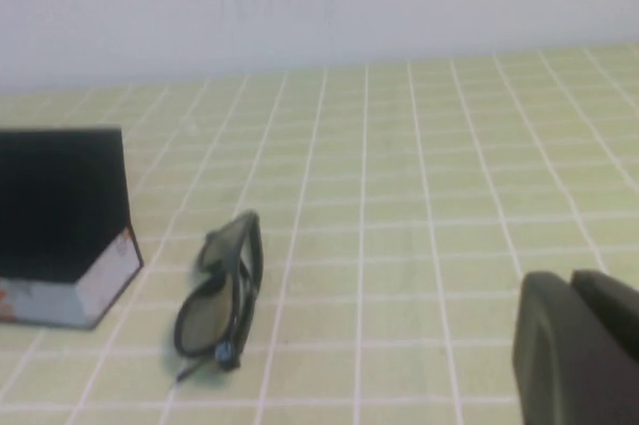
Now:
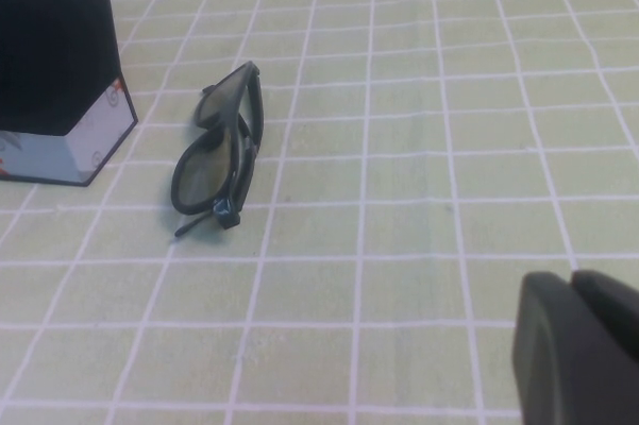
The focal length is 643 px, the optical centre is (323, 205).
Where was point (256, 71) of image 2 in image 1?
[257, 218]
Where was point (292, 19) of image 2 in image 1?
[291, 169]
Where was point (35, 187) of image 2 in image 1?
[42, 331]
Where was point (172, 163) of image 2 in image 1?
[176, 306]
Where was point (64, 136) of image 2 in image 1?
[73, 283]
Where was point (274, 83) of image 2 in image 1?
[273, 228]
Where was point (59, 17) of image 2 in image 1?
[77, 173]
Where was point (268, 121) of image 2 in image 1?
[267, 265]
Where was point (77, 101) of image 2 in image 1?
[88, 249]
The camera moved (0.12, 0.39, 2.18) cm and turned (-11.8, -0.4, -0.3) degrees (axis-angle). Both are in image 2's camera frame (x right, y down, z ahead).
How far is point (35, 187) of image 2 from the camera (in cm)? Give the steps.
Match in image 1: (42, 331)
Lens distortion: small
With the camera's turn undone = (42, 331) rotated by (11.8, 0.4, 0.3) degrees = (52, 195)
Parallax in x = 52 - 35 = 17 px
Pixels from centre = 52 - 323 = -271 px
Depth = (focal length * move right - pixels from centre * move ahead) / parallax = (643 * 0.12 - (-271) * 2.18) / 17 = (77.16 - (-590.78)) / 17 = 667.94 / 17 = 39.3 cm
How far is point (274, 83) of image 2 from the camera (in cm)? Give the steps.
Match in image 1: (273, 228)
Lens distortion: small
With the camera's turn undone = (273, 228) rotated by (11.8, 0.4, 0.3) degrees = (277, 94)
Parallax in y = 94 - 83 = 11 px
Pixels from centre = 94 - 205 = -111 px
Depth = (focal length * move down - pixels from centre * move ahead) / parallax = (643 * 0.39 - (-111) * 2.18) / 11 = (250.77 - (-241.98)) / 11 = 492.75 / 11 = 44.8 cm
